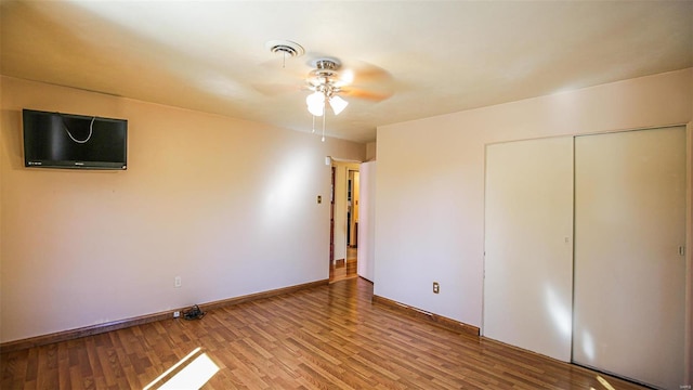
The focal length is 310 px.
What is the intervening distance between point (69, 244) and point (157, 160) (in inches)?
44.2

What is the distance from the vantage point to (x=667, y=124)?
2309 mm

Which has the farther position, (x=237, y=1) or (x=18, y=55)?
(x=18, y=55)

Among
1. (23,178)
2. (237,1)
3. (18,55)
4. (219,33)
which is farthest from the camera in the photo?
(23,178)

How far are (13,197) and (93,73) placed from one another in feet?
4.40

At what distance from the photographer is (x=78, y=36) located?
1920mm

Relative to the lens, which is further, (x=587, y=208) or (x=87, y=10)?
(x=587, y=208)

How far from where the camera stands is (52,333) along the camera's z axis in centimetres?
292

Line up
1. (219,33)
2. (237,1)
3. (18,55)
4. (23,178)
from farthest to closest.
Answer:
(23,178)
(18,55)
(219,33)
(237,1)

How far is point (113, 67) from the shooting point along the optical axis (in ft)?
7.97

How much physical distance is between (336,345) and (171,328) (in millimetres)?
1765

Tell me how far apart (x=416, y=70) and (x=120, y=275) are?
11.5 feet

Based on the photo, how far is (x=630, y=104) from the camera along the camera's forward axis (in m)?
2.45

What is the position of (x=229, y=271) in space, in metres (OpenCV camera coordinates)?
(-1.52, 0.99, 4.05)

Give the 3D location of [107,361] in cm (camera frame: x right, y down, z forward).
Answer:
(-201, 140, 263)

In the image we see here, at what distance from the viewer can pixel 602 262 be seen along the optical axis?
8.54ft

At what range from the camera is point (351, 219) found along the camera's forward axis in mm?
7801

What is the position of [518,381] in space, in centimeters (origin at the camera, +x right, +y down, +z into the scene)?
(135, 147, 246)

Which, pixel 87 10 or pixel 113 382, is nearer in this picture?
pixel 87 10

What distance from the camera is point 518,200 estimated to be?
3076 mm

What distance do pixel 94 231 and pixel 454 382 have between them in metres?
3.59

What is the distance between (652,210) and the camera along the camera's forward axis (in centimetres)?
239

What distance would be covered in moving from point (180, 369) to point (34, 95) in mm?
2738
